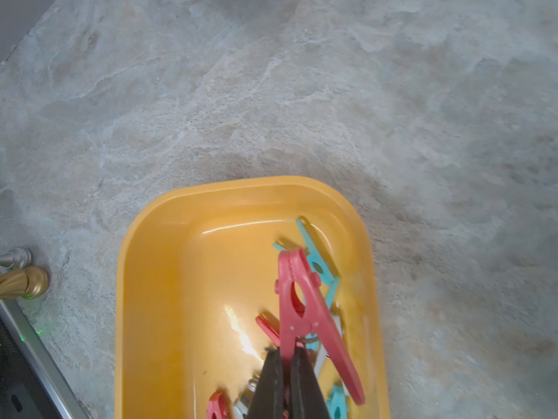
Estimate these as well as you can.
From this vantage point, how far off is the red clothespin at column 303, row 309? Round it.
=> Around 9 cm.
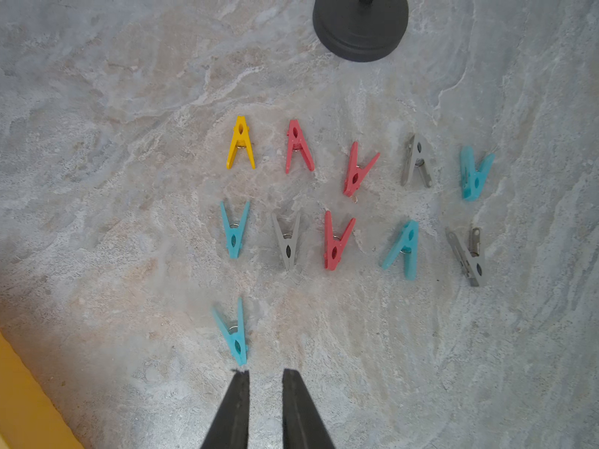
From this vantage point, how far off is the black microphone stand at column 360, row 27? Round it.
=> Around 31 cm.
